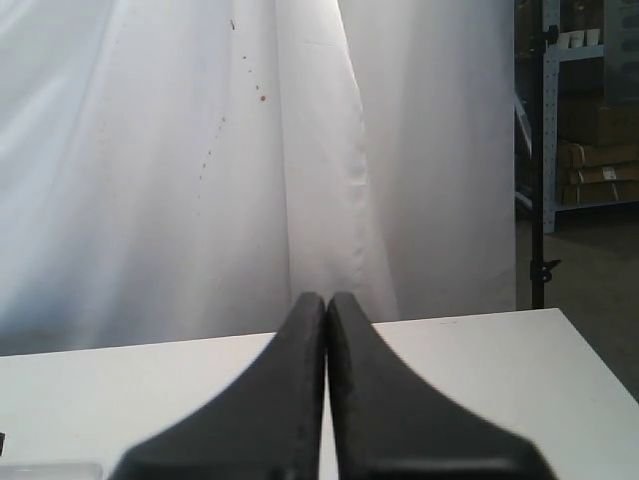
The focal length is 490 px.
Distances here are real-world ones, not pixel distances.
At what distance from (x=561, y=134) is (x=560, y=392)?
2.83 m

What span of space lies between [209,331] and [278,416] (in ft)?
2.89

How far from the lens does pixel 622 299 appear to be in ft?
6.89

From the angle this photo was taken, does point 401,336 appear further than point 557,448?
Yes

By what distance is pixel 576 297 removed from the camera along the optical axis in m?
2.16

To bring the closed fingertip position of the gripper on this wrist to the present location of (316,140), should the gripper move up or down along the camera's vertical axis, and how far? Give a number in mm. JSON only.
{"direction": "up", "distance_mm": 160}

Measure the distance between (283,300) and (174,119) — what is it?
36.3 centimetres

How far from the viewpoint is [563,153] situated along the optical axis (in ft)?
9.36

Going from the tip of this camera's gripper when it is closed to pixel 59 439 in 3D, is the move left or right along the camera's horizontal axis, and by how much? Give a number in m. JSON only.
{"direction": "left", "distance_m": 0.285}

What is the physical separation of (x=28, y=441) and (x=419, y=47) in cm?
77.2

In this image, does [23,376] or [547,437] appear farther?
[23,376]

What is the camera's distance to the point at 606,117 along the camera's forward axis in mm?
2673

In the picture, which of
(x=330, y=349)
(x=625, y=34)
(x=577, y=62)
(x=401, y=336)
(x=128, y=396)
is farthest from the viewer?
(x=577, y=62)

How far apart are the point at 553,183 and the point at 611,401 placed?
2.63 metres

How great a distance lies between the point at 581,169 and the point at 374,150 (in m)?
2.38

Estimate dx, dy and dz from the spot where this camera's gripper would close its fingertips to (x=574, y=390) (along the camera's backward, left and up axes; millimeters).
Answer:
(-408, -270, -148)

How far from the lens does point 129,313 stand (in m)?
0.91

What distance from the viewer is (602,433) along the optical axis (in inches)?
18.38

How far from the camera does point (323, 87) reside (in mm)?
765

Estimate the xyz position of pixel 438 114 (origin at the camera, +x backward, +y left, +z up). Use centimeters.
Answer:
(-85.6, -20.8, 18.2)

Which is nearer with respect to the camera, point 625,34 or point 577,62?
point 625,34

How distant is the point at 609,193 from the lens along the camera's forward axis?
2845mm

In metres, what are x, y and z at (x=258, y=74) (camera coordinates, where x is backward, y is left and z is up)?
(-0.790, 0.097, 0.232)

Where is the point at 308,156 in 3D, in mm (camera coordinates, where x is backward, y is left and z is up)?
(-795, 17, 102)

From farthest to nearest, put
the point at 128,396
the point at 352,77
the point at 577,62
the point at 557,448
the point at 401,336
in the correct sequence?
the point at 577,62 → the point at 352,77 → the point at 401,336 → the point at 128,396 → the point at 557,448

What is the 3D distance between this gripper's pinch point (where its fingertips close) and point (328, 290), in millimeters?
734

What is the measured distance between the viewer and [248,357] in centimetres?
65.7
